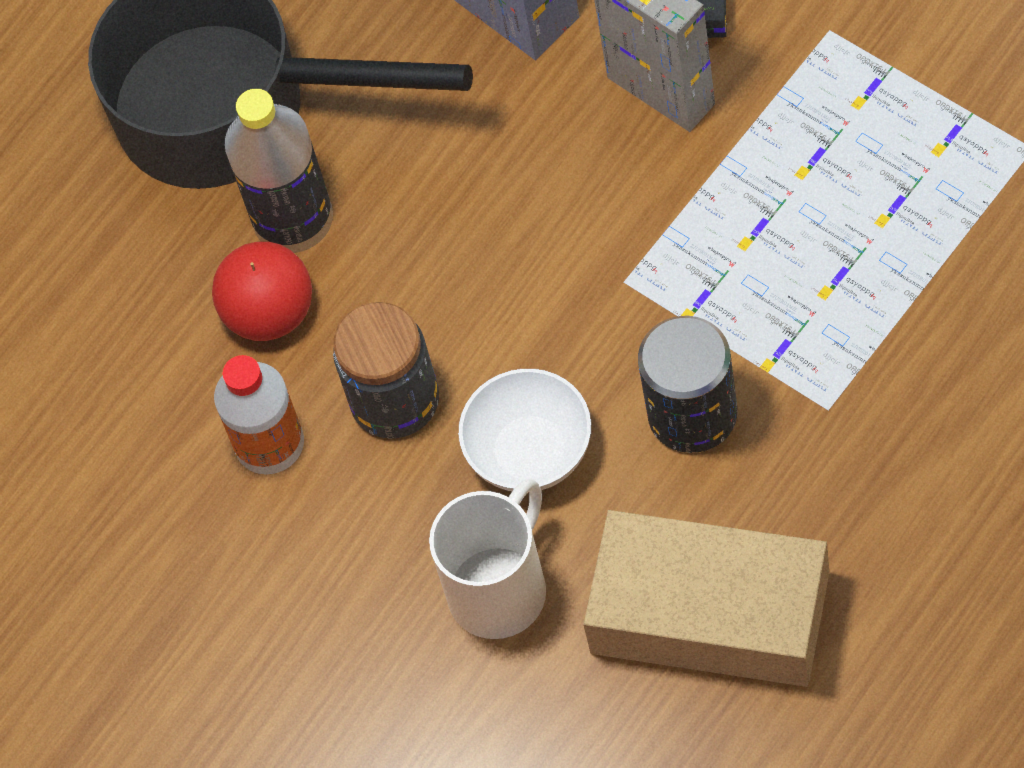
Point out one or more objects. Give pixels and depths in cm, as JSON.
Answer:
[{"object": "box", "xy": [659, 55], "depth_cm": 302.6}]

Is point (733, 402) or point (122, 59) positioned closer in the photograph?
point (733, 402)

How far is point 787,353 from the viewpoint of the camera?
300.7cm

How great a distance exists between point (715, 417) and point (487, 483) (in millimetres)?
200

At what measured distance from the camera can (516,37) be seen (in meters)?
3.150

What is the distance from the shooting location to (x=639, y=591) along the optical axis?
2860 mm

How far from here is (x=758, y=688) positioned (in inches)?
113.39

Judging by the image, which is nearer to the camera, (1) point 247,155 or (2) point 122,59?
(1) point 247,155

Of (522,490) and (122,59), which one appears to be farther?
(122,59)

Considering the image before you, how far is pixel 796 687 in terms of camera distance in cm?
287.7

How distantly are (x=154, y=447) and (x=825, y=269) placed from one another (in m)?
0.579

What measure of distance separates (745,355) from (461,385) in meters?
0.237

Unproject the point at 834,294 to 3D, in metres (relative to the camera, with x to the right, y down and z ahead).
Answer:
(0.268, -0.074, 3.027)

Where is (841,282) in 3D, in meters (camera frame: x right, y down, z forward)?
(0.274, -0.084, 3.031)

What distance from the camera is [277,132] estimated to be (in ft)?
9.734

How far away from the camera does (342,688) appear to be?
2919 mm

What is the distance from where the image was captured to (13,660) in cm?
296.2

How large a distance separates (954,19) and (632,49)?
11.46 inches
